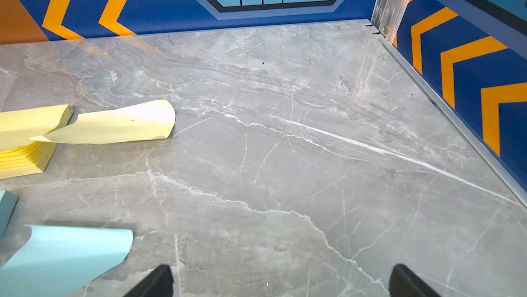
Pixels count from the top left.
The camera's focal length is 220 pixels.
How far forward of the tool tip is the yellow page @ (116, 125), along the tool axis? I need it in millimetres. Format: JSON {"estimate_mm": 151}
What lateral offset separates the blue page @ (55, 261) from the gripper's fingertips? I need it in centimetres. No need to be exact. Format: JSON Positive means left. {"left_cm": 16}
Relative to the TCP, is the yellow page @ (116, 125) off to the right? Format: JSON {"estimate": false}
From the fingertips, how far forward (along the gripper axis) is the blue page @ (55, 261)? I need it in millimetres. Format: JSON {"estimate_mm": 42}
